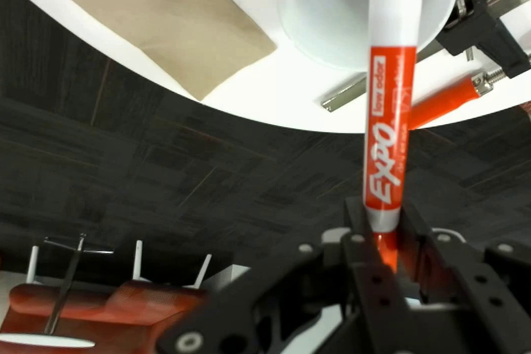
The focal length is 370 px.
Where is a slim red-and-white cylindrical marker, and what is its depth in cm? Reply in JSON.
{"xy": [382, 189], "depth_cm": 14.5}
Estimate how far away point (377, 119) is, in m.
0.135
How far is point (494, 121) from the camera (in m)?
1.553
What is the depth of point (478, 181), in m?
2.023
